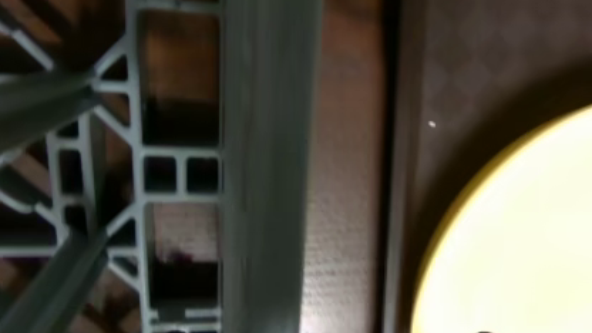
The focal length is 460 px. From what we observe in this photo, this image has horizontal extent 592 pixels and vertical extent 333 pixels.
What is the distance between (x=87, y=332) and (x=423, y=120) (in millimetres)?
153

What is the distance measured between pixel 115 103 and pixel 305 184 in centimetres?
10.1

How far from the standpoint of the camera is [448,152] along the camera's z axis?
18.1 cm

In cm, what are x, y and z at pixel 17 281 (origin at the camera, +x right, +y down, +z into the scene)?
(-10.1, 4.2, 17.1)

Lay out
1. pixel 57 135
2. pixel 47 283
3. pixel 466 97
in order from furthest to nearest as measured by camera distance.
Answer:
pixel 466 97, pixel 57 135, pixel 47 283

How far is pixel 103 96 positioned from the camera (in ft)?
0.511

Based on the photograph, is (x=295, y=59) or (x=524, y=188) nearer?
(x=295, y=59)

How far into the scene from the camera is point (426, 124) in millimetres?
177

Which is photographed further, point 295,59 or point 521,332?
point 521,332

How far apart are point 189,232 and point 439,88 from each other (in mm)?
107

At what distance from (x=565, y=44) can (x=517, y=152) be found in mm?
46

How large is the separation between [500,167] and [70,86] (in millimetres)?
154

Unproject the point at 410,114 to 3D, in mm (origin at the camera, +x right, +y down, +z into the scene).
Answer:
(44, -20, 175)

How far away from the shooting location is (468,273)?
19.3 cm

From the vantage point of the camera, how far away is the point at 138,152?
158mm

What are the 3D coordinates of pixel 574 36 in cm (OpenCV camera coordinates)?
(10.8, -5.1, 17.6)

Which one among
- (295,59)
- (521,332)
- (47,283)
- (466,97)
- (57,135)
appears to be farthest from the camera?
(521,332)

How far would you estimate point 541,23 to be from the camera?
17.3 cm

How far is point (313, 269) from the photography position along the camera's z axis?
0.187m

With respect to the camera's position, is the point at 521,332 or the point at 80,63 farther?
the point at 521,332

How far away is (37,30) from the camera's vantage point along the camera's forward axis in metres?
0.151

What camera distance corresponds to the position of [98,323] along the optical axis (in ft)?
0.584
